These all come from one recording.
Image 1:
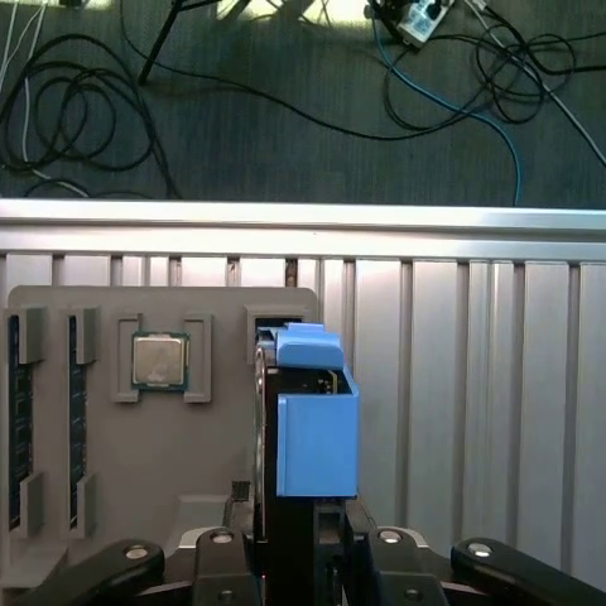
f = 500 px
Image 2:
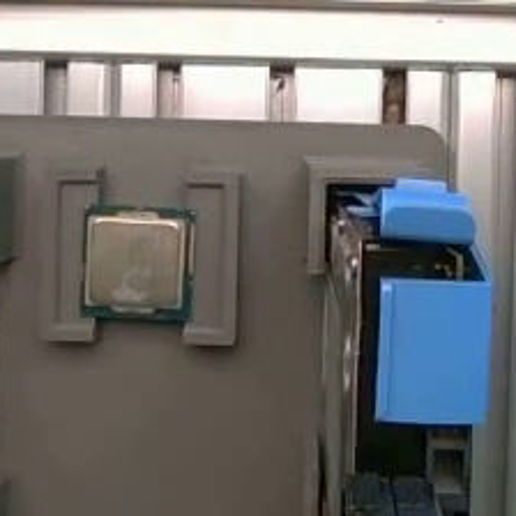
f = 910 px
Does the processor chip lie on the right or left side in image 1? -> left
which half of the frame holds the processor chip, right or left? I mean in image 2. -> left
